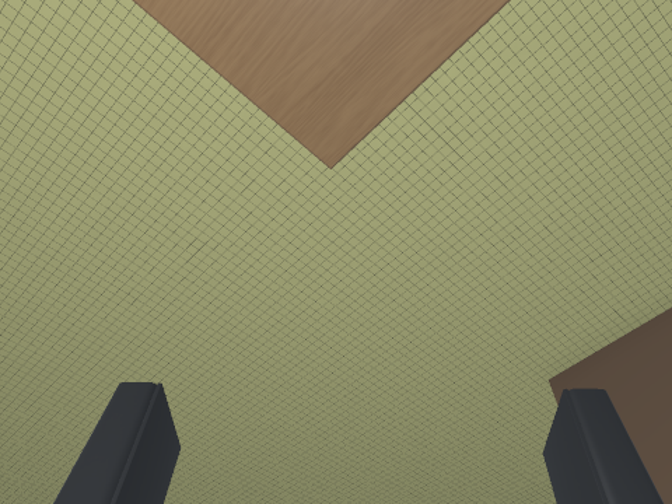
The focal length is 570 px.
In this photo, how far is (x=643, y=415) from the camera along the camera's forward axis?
1.315 meters

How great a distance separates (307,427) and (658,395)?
38.33 inches

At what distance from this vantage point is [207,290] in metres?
1.422

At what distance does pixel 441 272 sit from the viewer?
4.507 ft

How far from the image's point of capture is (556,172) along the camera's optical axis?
1208 mm

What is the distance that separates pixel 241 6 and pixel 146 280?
1147 millimetres

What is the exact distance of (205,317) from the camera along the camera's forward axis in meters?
1.475

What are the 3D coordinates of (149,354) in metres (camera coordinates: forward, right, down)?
(1.559, -0.504, 0.278)

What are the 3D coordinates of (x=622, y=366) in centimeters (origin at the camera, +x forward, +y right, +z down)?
(143.2, 74.2, 29.6)

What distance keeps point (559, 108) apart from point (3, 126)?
3.685 ft

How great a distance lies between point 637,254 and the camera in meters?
1.329

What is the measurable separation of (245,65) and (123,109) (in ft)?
2.849

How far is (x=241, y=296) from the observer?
4.694ft

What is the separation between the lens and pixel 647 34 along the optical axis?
40.70 inches

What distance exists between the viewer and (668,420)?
1.261m

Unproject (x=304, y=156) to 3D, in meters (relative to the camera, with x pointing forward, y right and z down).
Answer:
(1.200, -0.066, -0.202)

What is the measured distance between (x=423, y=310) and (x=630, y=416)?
1.834ft
